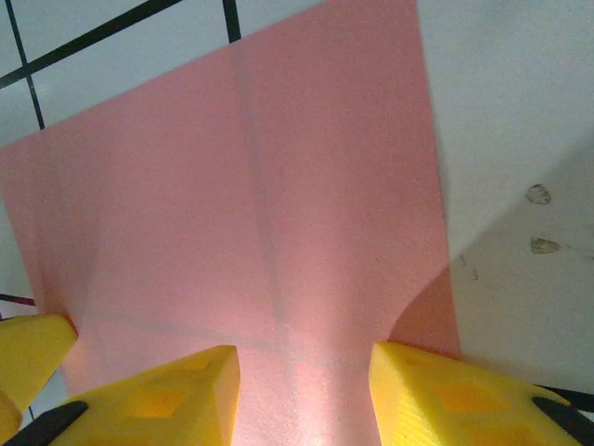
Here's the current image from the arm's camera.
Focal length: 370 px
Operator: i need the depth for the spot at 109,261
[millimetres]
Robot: I'd say 141 mm.
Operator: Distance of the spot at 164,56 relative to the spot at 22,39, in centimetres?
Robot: I'd say 7.5 cm.
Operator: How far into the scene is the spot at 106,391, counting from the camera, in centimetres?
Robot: Estimated at 6.8 cm.
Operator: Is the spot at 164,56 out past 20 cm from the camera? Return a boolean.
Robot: False
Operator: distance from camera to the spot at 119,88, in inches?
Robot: Approximately 4.5 in.
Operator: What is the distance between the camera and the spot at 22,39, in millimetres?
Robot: That's 134 mm.
